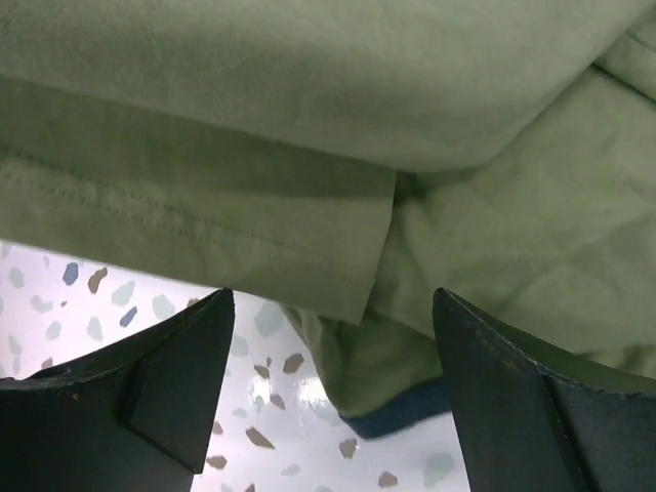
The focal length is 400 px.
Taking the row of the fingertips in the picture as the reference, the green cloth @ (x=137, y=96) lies above it.
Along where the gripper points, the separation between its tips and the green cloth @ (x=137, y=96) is 2.6 centimeters.
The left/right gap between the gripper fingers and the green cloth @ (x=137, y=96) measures 5.6 centimeters to the left.
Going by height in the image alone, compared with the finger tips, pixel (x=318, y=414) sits lower.
